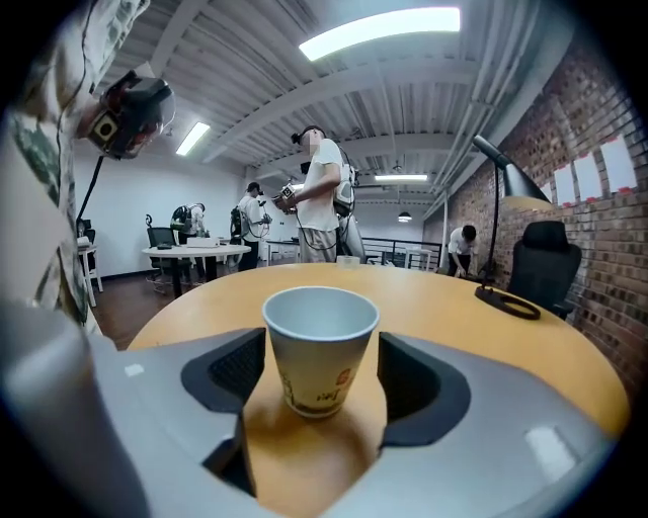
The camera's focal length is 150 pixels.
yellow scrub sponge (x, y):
yellow scrub sponge not visible
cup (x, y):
(320, 348)
